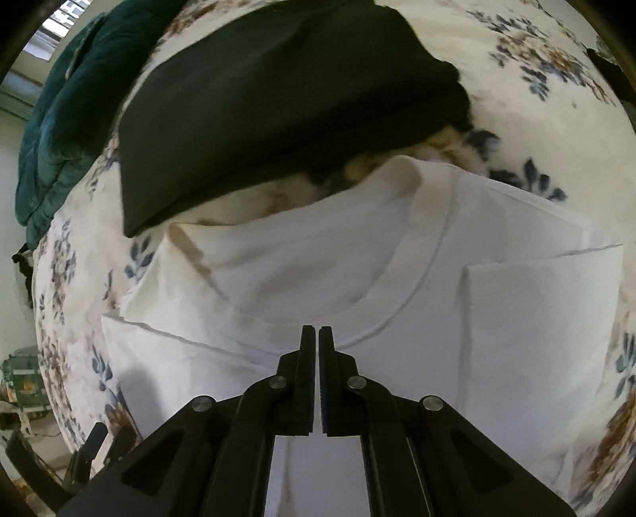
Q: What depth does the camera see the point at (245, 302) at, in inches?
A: 5.9 inches
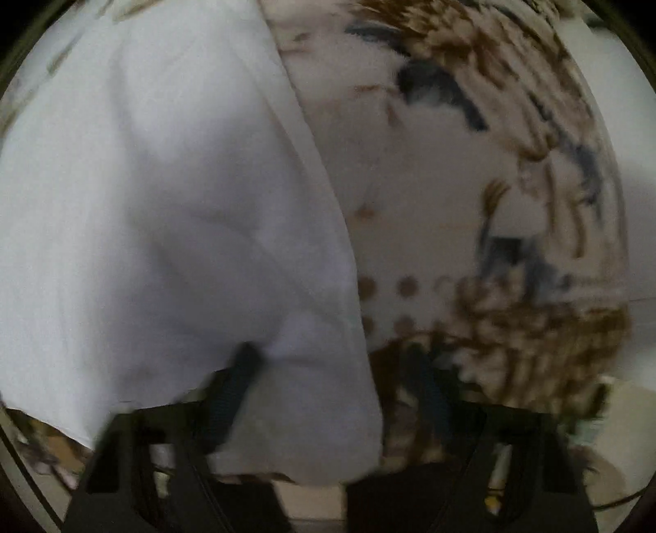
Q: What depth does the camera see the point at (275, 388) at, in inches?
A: 4.6 inches
